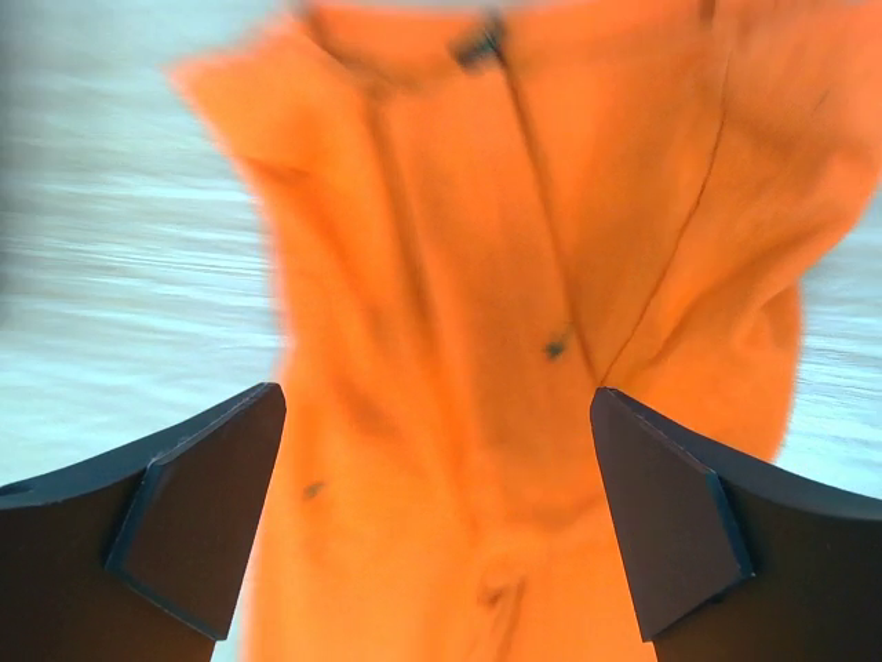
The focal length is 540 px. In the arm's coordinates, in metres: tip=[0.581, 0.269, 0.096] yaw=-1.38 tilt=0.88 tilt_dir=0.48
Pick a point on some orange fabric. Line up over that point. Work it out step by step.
Orange fabric: at (561, 221)
Spot straight below the gripper: (483, 372)
Error right in the picture ≈ 0.027 m
Error up in the picture ≈ 0.056 m
Picture right, in the arm's axes = (cos(yaw), sin(yaw)) = (cos(-1.38), sin(-1.38)) = (0.190, -0.982)
Picture up, in the arm's axes = (-sin(yaw), cos(yaw)) = (0.982, 0.190)
Move = error right · picture right + error up · picture up = 0.027 · (0.190, -0.982) + 0.056 · (0.982, 0.190) = (0.060, -0.016) m
New position = tip + move = (0.581, 0.269) + (0.060, -0.016) = (0.641, 0.253) m
Length of the move = √(0.060² + (-0.016)²) = 0.062 m
Already lined up (within 0.02 m)? 0.062 ≥ 0.02, so no
